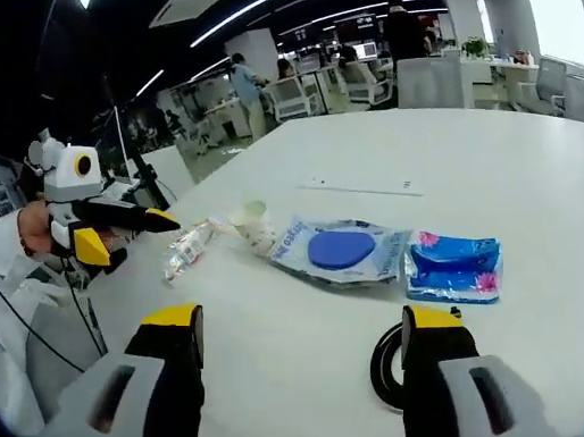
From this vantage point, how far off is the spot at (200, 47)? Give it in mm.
4244 mm
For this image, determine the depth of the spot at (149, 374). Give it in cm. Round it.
5 cm
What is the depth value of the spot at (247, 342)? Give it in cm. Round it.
29 cm
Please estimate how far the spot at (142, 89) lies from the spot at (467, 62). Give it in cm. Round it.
609 cm
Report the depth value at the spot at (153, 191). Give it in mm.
796 mm
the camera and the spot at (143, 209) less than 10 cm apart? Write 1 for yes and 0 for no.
0
